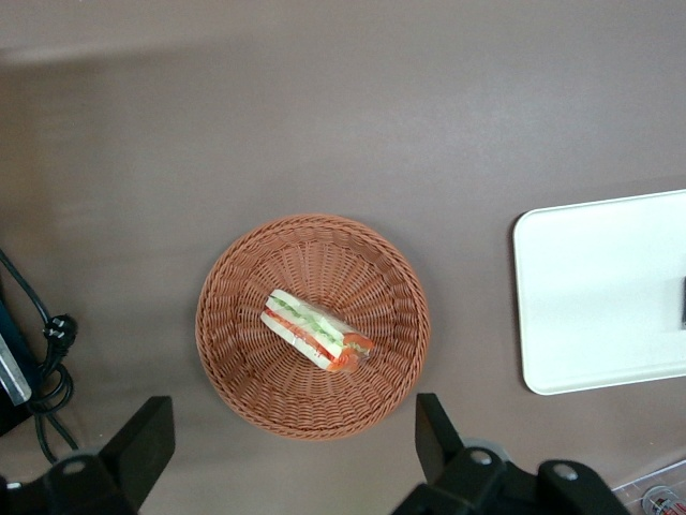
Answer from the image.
Q1. Does the reddish-brown wicker basket located at 230,369 come before or after the image centre in a left-to-right scan?
A1. Before.

Q2. If you stood opposite the camera facing the lens, which side is the reddish-brown wicker basket located at 230,369 on, right or left?
A2. Right.

